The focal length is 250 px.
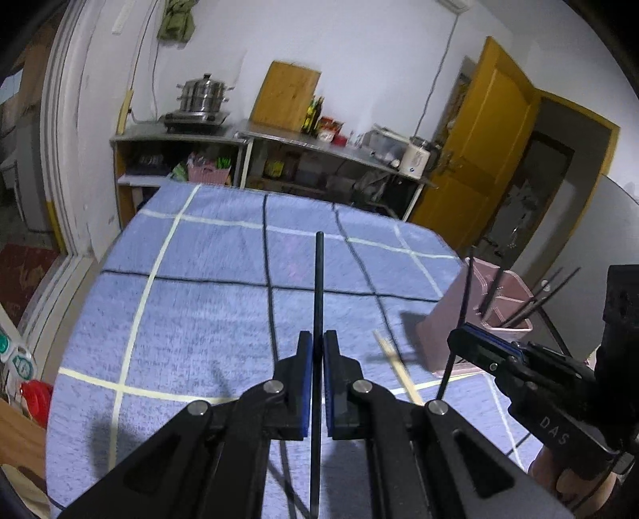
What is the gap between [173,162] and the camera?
41.62 inches

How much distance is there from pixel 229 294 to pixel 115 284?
16.0 cm

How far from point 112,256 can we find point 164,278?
0.105m

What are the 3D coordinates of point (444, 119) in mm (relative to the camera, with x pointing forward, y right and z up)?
(1420, 985, 1187)

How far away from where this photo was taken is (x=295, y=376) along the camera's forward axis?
8.6 centimetres

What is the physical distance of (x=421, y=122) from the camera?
4.705ft

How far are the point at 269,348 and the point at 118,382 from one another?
0.562 ft

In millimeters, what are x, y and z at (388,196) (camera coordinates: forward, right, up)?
(1677, 528, 566)

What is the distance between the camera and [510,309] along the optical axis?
28.4 centimetres

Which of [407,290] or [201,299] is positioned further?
[407,290]

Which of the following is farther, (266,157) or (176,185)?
(266,157)

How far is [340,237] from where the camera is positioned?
0.482m

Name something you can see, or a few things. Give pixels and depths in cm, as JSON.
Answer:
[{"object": "blue cloth", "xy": [191, 311], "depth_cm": 25.8}]

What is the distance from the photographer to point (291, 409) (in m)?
0.072

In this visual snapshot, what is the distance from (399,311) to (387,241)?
8.51 inches

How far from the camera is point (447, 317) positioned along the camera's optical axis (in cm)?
29.3

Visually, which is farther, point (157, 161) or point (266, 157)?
point (266, 157)

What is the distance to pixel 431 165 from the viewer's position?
4.089 ft
